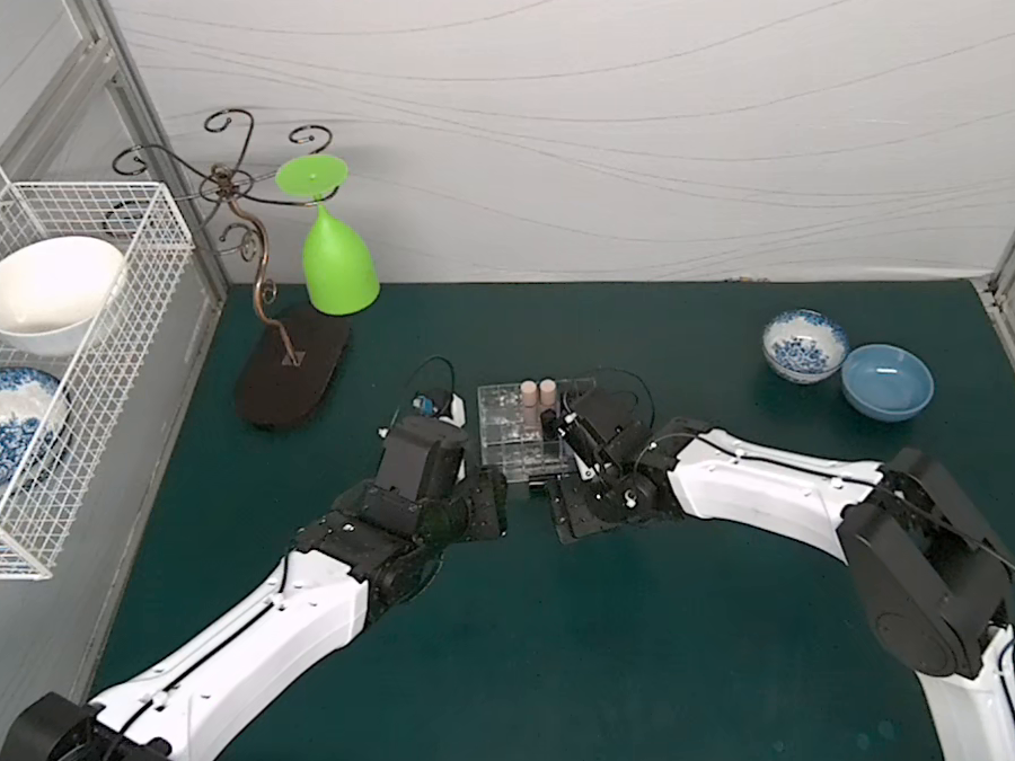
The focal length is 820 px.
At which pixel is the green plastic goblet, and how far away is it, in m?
(342, 279), 0.938 m
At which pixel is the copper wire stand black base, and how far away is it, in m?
(290, 370), 1.114 m
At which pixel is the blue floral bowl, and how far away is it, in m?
(803, 346), 1.146 m
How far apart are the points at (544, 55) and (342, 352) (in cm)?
47.7
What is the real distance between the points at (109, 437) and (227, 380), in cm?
45.3
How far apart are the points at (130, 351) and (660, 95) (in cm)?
67.4
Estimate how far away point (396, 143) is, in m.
1.081
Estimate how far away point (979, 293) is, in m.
1.255
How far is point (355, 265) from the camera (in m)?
0.942
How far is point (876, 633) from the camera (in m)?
0.567
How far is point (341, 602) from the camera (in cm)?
56.6
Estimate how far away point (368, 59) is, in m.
0.988
